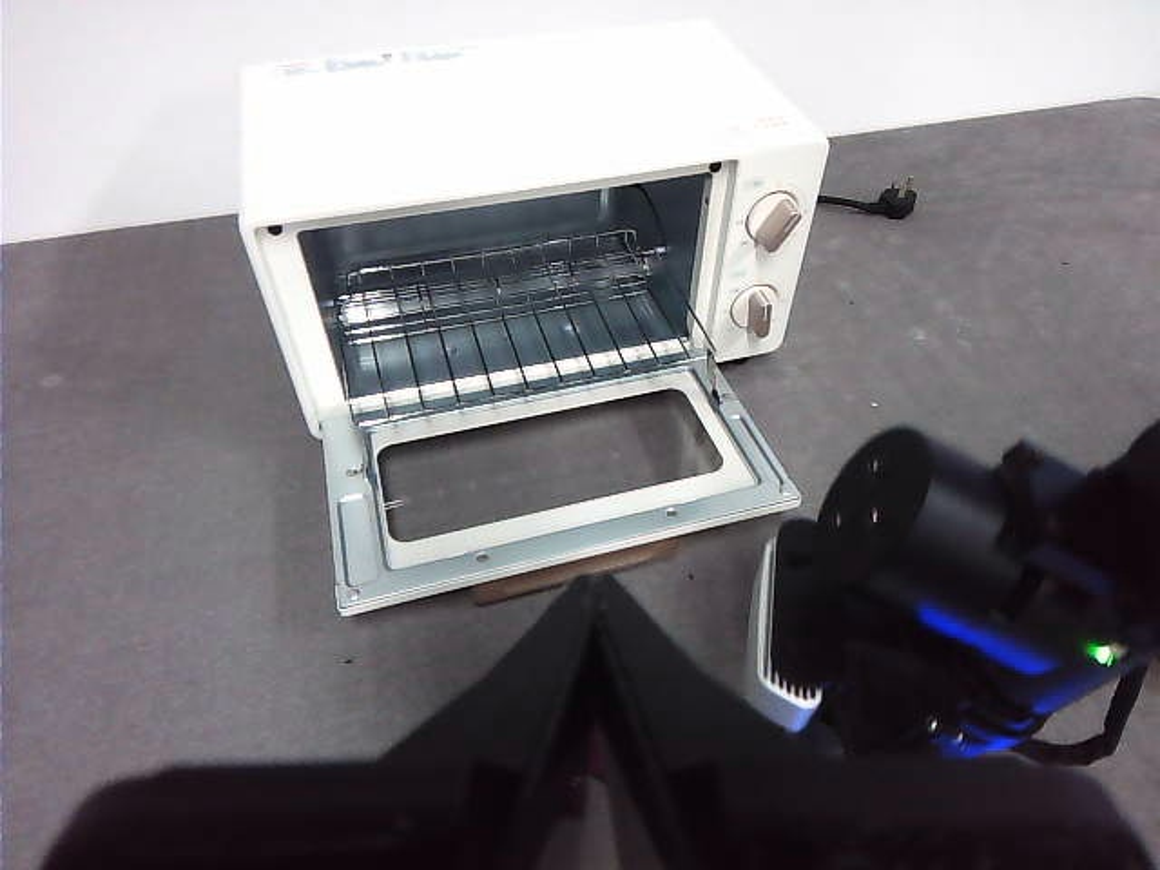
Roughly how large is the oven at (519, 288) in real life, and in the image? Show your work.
True size ≈ 35.3 cm
Edge pixels: (280, 346), (810, 218)
Apparent size = √((810 − 280)² + (346 − 218)²) = 545 px
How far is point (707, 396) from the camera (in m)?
0.60
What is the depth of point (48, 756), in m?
0.45
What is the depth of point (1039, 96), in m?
1.01
